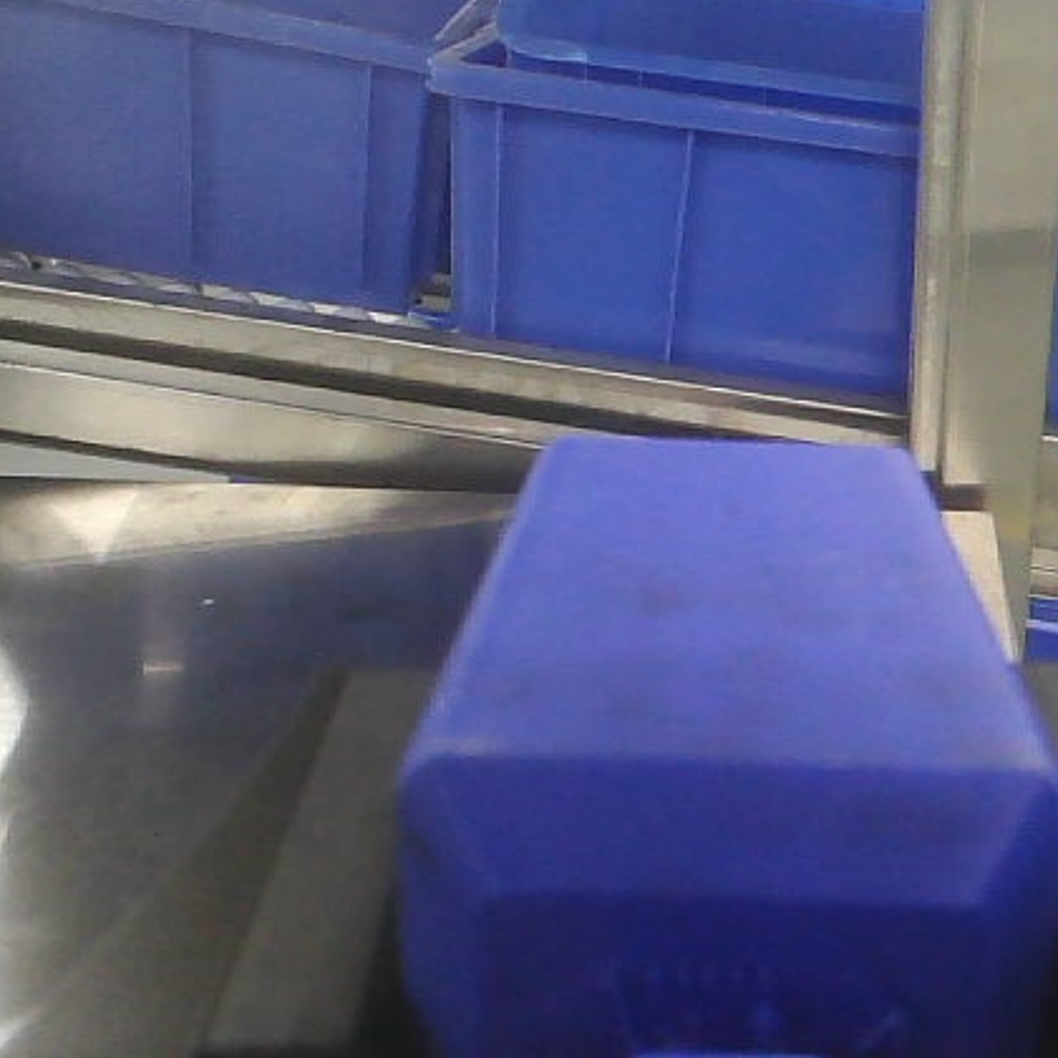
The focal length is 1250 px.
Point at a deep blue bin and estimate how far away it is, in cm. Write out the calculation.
Pixel: (731, 799)
Opposite edges: (411, 748), (1046, 748)
Size in the image = 1046 - 411 = 635 px
Physical size ≈ 3.9 cm
Depth = focal length × physical size / size in the image = 1250 × 3.9 / 635 = 7.7 cm
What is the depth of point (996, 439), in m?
0.61
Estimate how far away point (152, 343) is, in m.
0.68
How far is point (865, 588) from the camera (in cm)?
9.7
